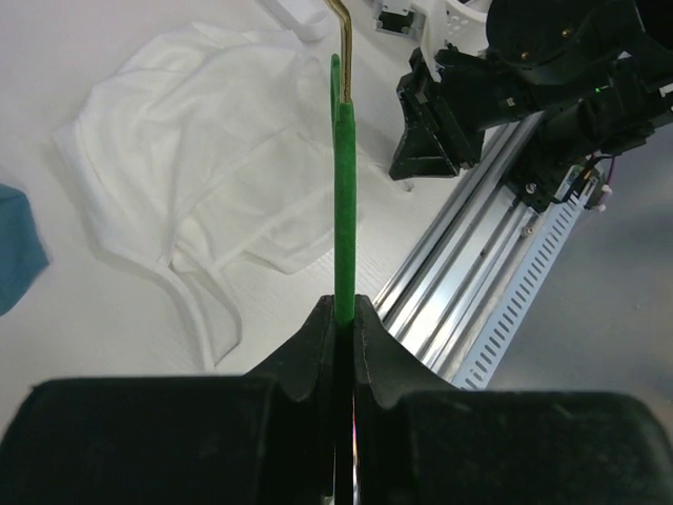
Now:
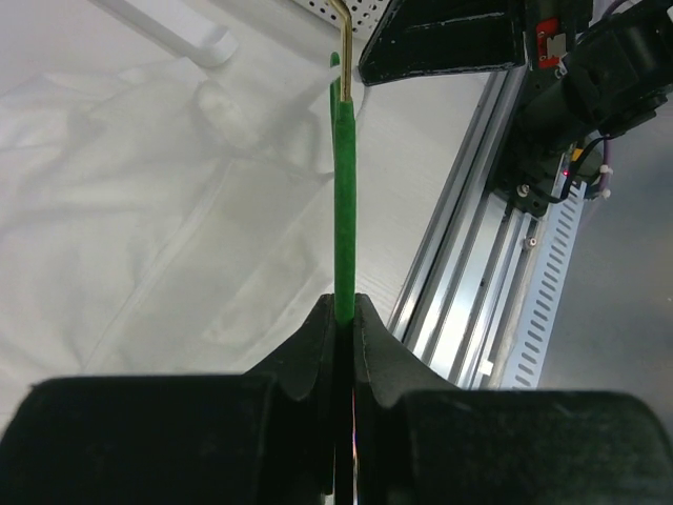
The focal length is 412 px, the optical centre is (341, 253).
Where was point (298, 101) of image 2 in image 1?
[366, 80]
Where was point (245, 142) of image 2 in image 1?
[322, 102]
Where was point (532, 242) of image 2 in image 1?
[530, 230]
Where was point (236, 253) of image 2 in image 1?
[300, 180]
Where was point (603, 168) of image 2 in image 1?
[604, 187]
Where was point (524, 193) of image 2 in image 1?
[531, 190]
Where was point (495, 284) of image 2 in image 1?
[492, 256]
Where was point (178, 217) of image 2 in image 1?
[264, 144]
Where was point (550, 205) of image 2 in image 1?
[551, 204]
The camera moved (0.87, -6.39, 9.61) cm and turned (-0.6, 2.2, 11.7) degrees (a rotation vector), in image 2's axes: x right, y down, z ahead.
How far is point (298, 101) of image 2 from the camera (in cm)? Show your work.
In image 1: (366, 80)
Lens distortion: small
Without the rotation = (366, 80) rotated by (0.6, -2.2, -11.7) degrees = (314, 75)
Parallax in y = 75 - 101 = -26 px
Pixels from centre = 75 - 253 = -178 px
Depth = (focal length * move down - pixels from centre * move ahead) / parallax = (412 * (-6.39) - (-178) * 9.61) / (-26) = (-2632.68 - (-1710.58)) / (-26) = -922.1 / (-26) = 35.5 cm
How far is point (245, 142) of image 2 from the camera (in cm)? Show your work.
In image 1: (322, 102)
Lens distortion: small
Without the rotation = (322, 102) rotated by (0.6, -2.2, -11.7) degrees = (275, 105)
Parallax in y = 105 - 142 = -37 px
Pixels from centre = 105 - 253 = -148 px
Depth = (focal length * move down - pixels from centre * move ahead) / parallax = (412 * (-6.39) - (-148) * 9.61) / (-37) = (-2632.68 - (-1422.28)) / (-37) = -1210.4 / (-37) = 32.7 cm
